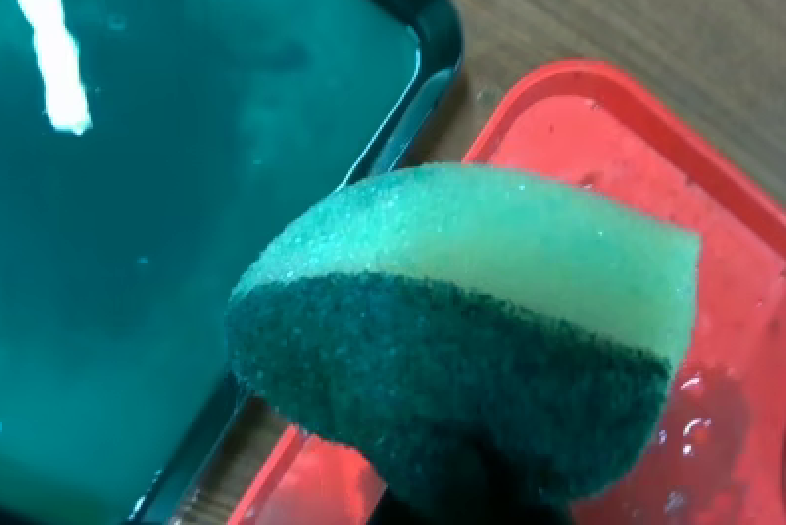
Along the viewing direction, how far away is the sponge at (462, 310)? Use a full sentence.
From where the picture was taken, the sponge at (462, 310) is about 0.070 metres away.

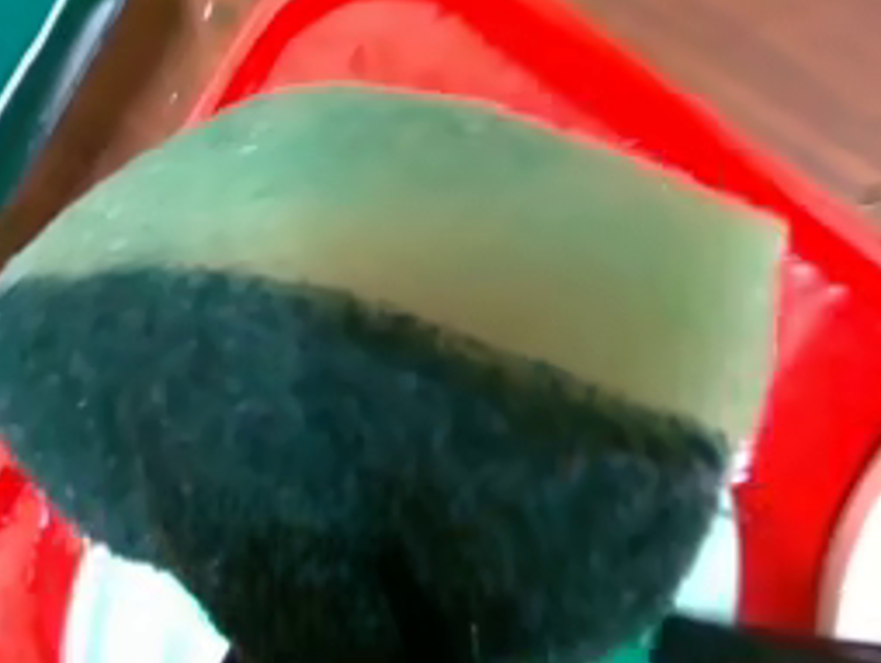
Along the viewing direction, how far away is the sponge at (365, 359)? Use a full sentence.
From where the picture was taken, the sponge at (365, 359) is about 0.071 metres away.

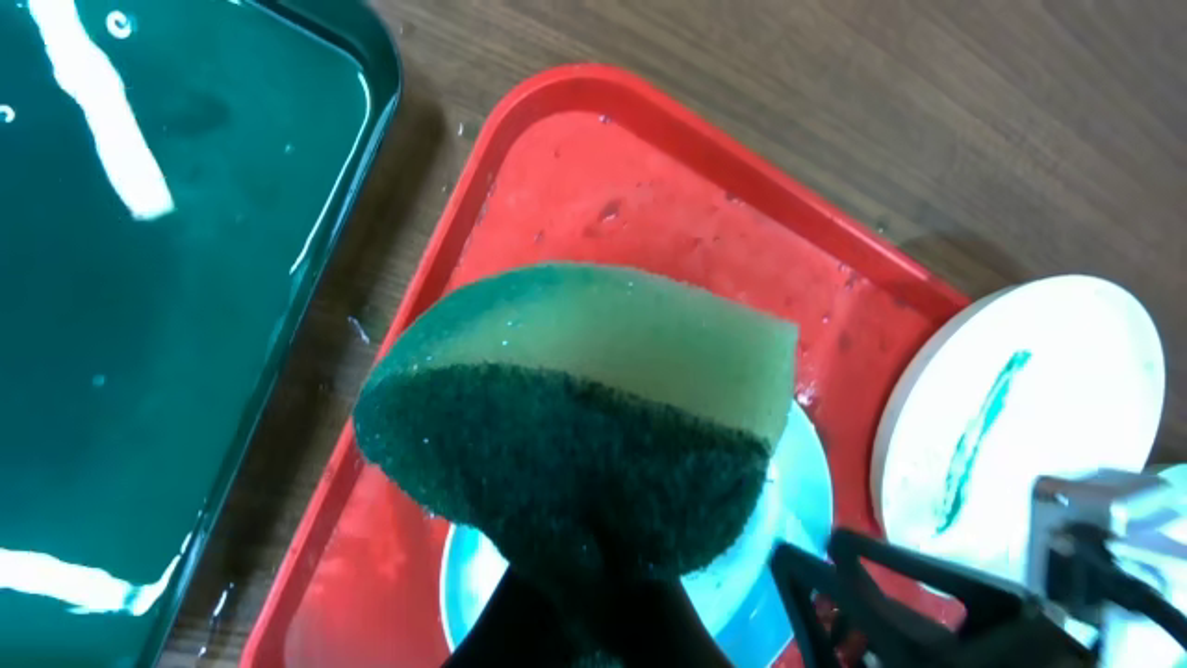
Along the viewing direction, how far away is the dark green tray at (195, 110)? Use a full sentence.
From where the picture was taken, the dark green tray at (195, 110) is about 0.200 metres away.

